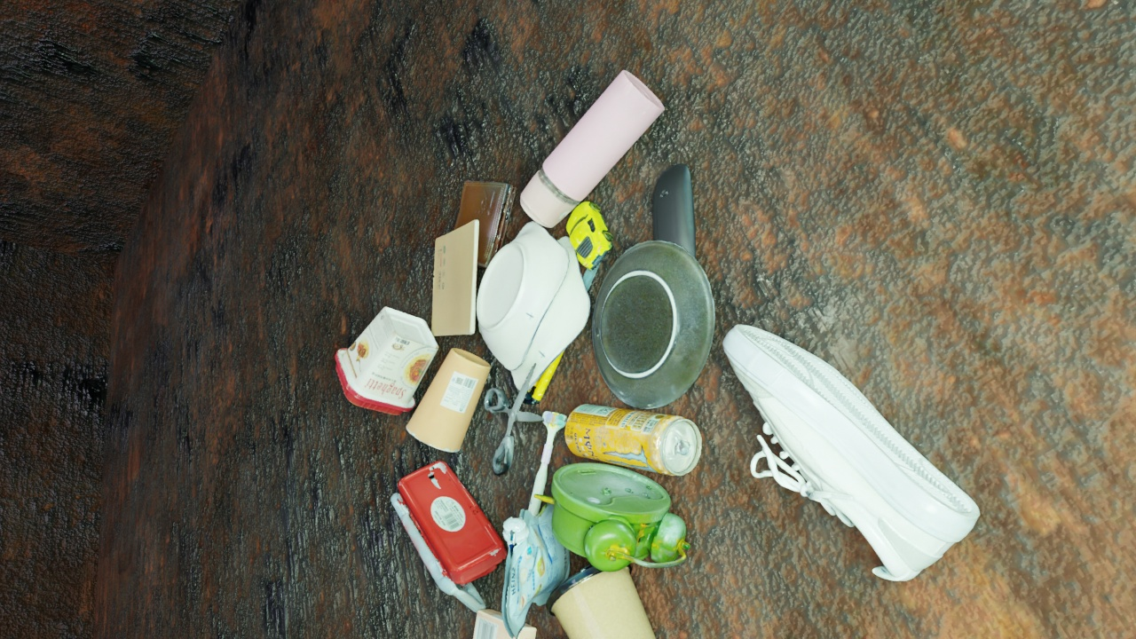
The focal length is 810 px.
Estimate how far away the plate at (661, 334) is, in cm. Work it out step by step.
Edges: (654, 239), (654, 408)
Real span ≈ 17.8 cm
Span in the image = 408 - 239 = 169 px
Depth = focal length · real span / span in the image = 810 · 17.8 / 169 = 85.3 cm
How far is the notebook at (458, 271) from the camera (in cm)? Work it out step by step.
Edges: (457, 227), (453, 336)
Real span ≈ 15.0 cm
Span in the image = √((457 - 453)² + (336 - 227)²) = 109 px
Depth = focal length · real span / span in the image = 810 · 15.0 / 109 = 111.5 cm
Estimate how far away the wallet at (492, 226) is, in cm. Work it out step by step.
Edges: (495, 181), (478, 266)
Real span ≈ 12.2 cm
Span in the image = √((495 - 478)² + (266 - 181)²) = 87 px
Depth = focal length · real span / span in the image = 810 · 12.2 / 87 = 113.6 cm
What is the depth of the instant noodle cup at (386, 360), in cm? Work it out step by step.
Edges: (403, 312), (362, 407)
Real span ≈ 15.2 cm
Span in the image = √((403 - 362)² + (407 - 312)²) = 103 px
Depth = focal length · real span / span in the image = 810 · 15.2 / 103 = 119.5 cm
